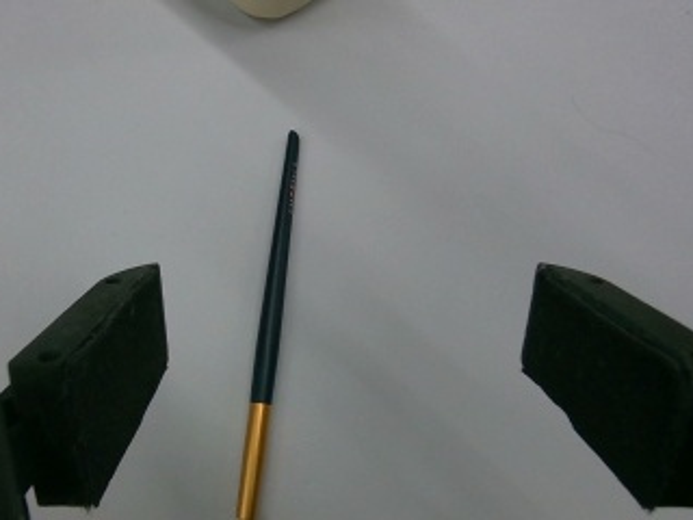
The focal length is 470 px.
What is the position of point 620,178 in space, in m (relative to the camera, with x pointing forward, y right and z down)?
(0.217, 0.120, -0.036)

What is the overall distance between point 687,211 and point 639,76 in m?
0.07

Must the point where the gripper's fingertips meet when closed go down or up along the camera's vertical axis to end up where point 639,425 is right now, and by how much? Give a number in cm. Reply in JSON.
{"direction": "down", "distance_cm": 1.9}

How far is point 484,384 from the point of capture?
17.5 centimetres

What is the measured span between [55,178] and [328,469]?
0.486 feet

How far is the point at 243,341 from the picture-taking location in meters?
0.17

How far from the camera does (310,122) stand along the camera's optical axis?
201 millimetres

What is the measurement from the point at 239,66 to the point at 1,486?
19.3 centimetres

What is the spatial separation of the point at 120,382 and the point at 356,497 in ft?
0.34

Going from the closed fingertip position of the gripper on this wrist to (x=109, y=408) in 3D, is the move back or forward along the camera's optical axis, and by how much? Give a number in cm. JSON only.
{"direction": "back", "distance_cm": 4.0}

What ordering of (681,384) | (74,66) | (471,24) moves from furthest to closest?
(471,24), (74,66), (681,384)

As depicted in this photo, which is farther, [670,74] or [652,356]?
[670,74]

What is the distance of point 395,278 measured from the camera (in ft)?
0.60

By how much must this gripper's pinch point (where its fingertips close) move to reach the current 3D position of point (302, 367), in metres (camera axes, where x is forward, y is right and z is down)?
(0.053, -0.015, 0.031)

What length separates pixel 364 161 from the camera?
0.652ft

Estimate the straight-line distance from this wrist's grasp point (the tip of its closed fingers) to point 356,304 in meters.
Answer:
0.07

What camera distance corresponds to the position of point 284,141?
0.20 m

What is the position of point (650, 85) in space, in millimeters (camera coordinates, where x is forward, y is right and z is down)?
(240, 146, -84)

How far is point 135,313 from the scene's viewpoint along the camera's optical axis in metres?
0.08

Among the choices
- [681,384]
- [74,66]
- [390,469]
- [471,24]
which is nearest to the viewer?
[681,384]

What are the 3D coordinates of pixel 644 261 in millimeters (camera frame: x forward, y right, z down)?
(204, 122, 0)

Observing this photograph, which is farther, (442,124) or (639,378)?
(442,124)

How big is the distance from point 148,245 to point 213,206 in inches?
1.13

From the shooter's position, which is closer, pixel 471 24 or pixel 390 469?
pixel 390 469

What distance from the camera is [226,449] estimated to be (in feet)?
0.50

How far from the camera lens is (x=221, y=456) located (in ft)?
0.50

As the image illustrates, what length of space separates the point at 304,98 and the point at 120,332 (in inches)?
6.05
